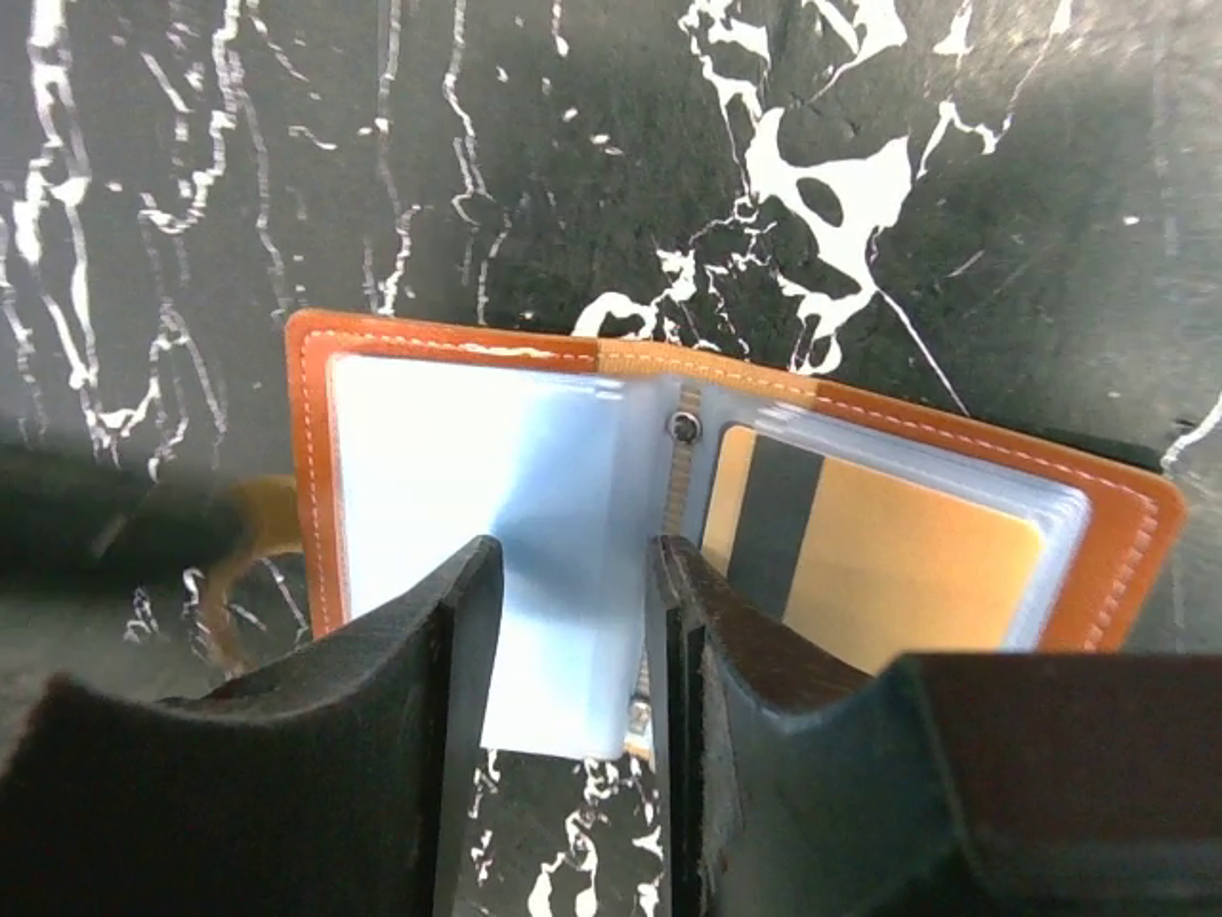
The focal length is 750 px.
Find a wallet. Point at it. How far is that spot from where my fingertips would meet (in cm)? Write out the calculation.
Where the fingertips would meet: pixel (571, 550), depth ≈ 14.9 cm
Wallet: pixel (892, 526), depth ≈ 12.8 cm
Forward = object depth − fingertip depth = 12.8 − 14.9 = -2.1 cm
Right of the fingertips ≈ 5.6 cm
Down from the fingertips ≈ -0.6 cm
Distance = √(forward² + right² + down²) = √((-2.1)² + 5.6² + (-0.6)²) = 6.0 cm
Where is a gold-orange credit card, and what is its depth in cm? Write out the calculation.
Position in the image: (881, 564)
Opposite edges: (707, 515), (1013, 617)
Size in pixels = √((1013 − 707)² + (617 − 515)²) = 323 px
Physical size ≈ 5.5 cm
Depth = focal length × physical size ÷ size in pixels = 750 × 5.5 ÷ 323 = 12.8 cm
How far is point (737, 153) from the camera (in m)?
0.128
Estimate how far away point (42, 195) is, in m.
0.231
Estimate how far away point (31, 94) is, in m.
0.216
